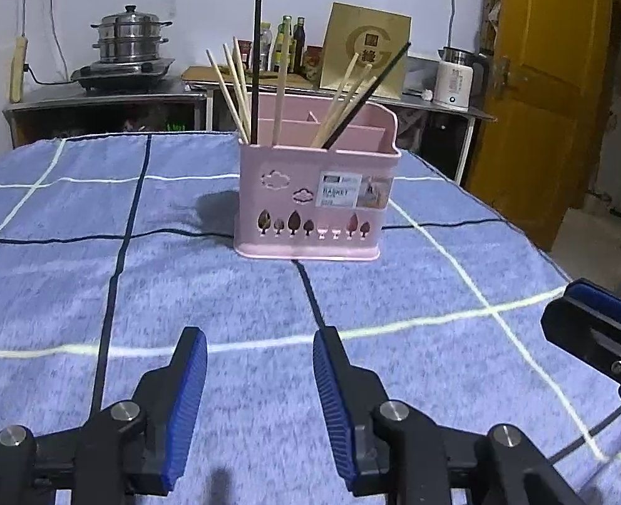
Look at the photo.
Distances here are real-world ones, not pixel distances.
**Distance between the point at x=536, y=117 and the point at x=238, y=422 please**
Straight line: 1837 millimetres.

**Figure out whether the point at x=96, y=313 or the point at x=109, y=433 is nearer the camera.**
The closer one is the point at x=109, y=433.

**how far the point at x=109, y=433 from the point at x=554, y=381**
Straight line: 326 millimetres.

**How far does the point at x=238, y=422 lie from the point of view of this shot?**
Maybe 212 millimetres.

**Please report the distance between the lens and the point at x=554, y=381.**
Around 263 millimetres.

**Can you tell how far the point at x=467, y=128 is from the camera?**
It's roughly 1392 millimetres from the lens.

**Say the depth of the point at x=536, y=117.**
That's 1489 millimetres.

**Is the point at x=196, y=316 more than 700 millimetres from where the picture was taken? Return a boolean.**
false

